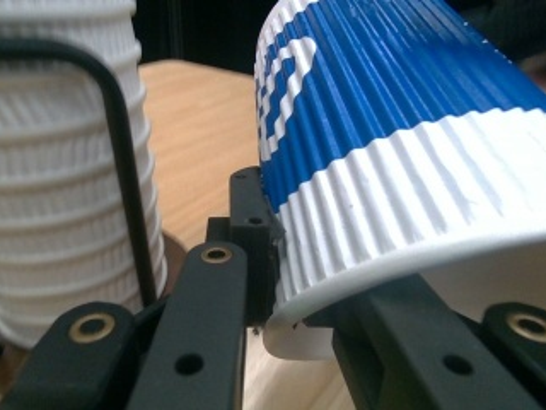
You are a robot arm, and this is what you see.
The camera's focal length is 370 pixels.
I want to know how far the point at 359,263 is from the camera. In mm, please. No need to be exact. 68
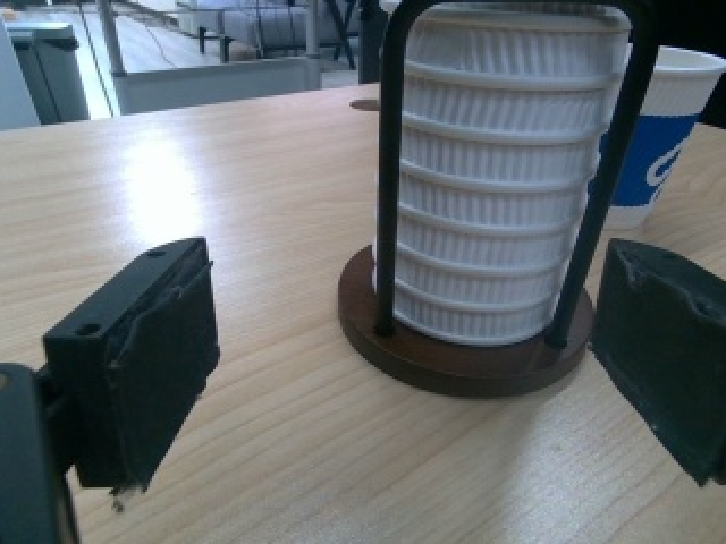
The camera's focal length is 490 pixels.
I want to know how far the point at 41,44 is from the camera. In mm, please. No need to be exact. 1985
